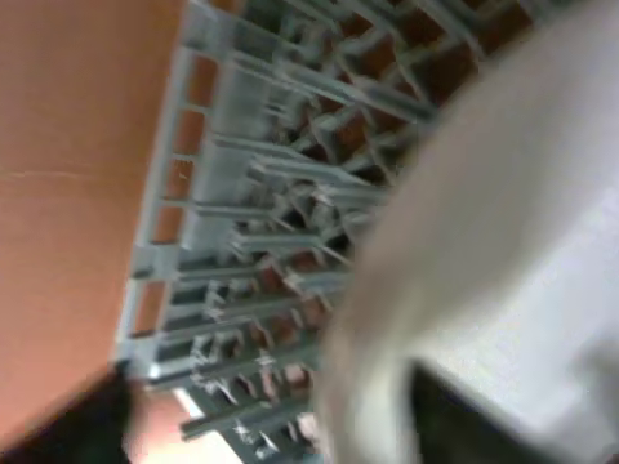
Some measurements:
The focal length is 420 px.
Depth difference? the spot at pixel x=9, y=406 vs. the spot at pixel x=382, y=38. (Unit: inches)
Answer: 7
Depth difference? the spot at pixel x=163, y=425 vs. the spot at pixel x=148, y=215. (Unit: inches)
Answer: 7
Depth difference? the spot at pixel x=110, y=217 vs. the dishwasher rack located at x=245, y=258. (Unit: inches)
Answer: 3
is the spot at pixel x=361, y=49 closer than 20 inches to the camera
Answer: Yes
